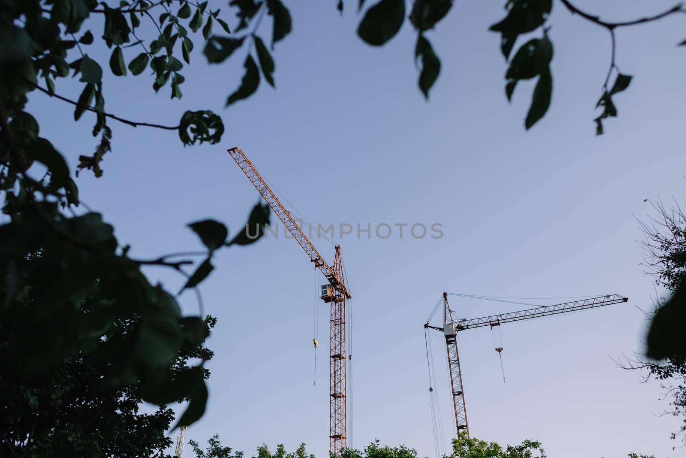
In real life, the green leaf at pixel (427, 65) is about 0.070 m long.
